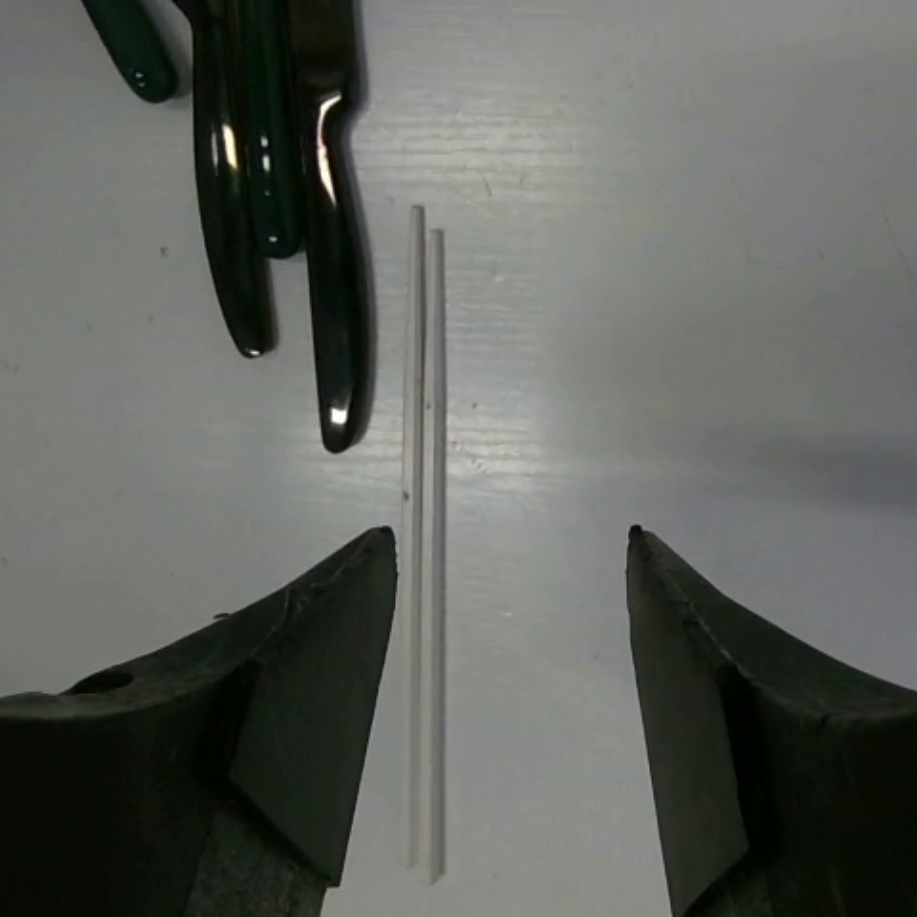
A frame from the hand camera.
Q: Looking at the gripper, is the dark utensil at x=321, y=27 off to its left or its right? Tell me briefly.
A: Left.
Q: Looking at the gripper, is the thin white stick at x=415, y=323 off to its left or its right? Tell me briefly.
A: Left.
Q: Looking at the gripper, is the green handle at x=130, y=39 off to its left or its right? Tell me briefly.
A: Left.
